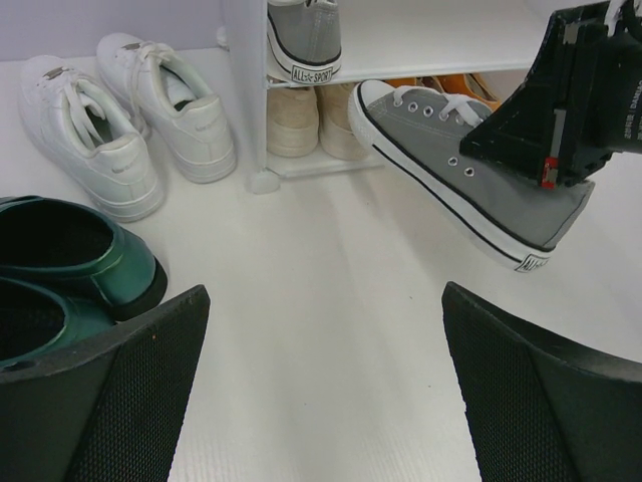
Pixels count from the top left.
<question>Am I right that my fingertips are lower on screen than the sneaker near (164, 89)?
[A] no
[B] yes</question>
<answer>B</answer>
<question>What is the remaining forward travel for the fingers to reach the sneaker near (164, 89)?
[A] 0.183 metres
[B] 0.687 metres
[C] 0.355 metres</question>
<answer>C</answer>
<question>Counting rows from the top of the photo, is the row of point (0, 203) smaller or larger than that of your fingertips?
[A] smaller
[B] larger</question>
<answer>A</answer>
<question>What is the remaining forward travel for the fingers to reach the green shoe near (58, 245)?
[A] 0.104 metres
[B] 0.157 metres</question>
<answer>B</answer>
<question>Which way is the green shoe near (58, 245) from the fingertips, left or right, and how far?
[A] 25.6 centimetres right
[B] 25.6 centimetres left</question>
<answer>B</answer>
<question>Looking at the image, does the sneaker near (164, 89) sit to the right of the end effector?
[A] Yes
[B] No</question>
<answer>B</answer>
